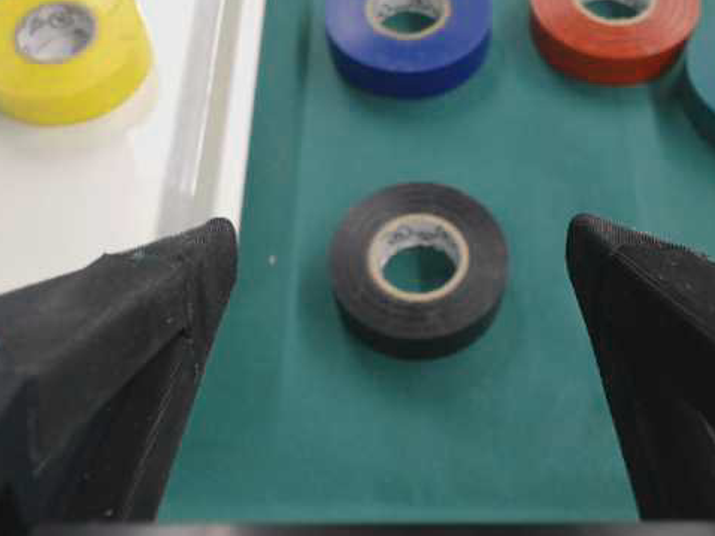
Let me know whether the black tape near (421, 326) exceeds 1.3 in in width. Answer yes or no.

yes

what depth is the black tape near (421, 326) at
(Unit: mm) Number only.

336

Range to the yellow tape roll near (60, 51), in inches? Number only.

16.3

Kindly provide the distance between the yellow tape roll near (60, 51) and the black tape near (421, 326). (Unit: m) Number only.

0.206

